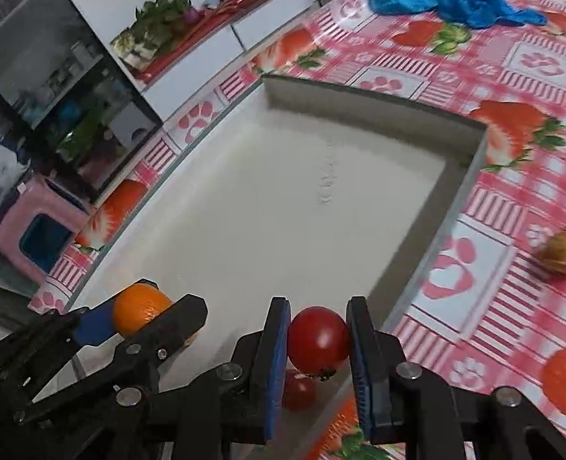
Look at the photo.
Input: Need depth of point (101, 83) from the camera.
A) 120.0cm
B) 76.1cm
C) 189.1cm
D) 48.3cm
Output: A)
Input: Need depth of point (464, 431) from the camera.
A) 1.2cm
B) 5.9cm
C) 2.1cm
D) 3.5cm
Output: B)
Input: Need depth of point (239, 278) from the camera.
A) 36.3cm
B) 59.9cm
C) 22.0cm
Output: C)
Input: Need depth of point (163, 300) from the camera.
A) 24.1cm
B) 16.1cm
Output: B)
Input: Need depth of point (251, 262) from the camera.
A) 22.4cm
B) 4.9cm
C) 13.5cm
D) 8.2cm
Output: A)
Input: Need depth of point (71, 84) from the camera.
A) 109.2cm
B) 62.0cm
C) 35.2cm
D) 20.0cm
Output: A)
